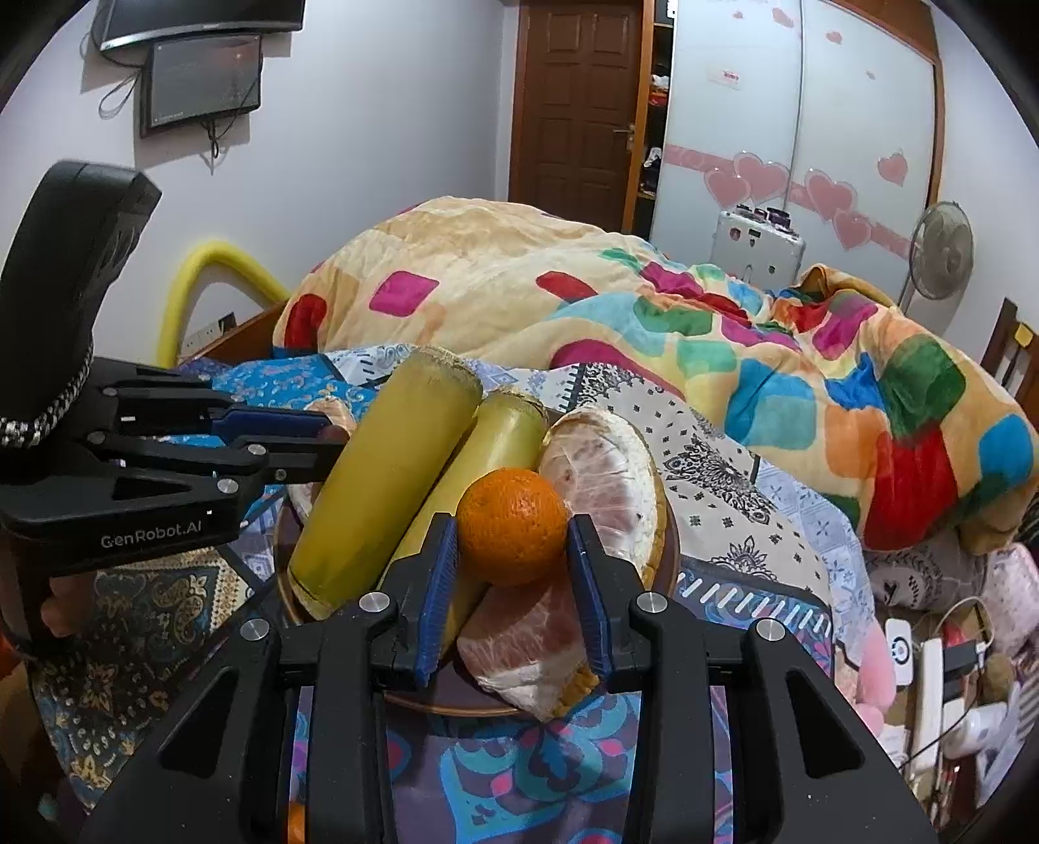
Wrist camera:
1. In the real world, how wide is the small orange at (513, 520) (cm)? Digits only.
3.1
